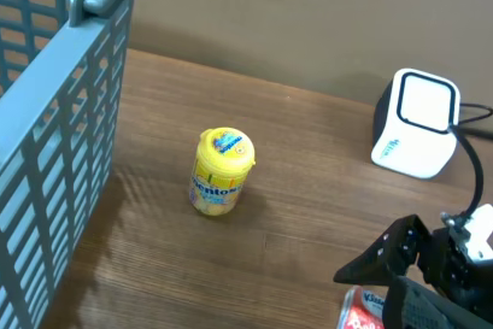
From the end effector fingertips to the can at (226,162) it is 28 centimetres.
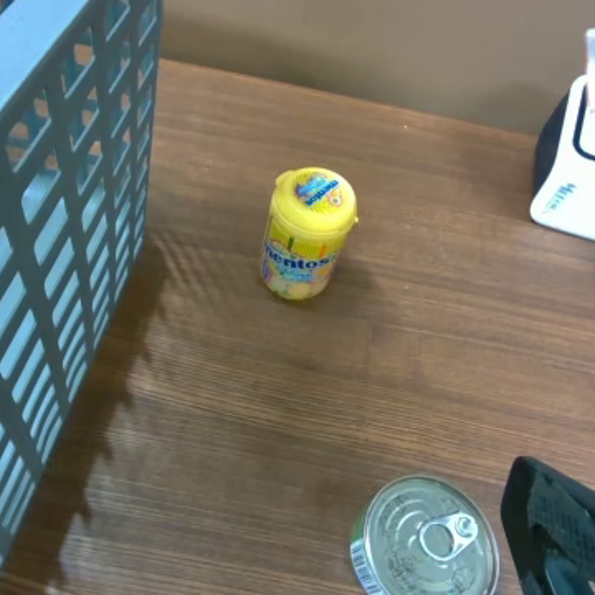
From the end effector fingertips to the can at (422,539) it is 25 centimetres.
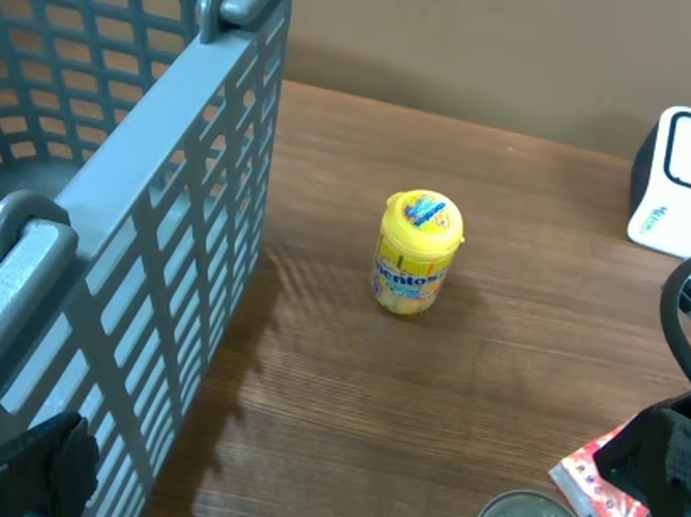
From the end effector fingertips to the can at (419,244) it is 28 centimetres.
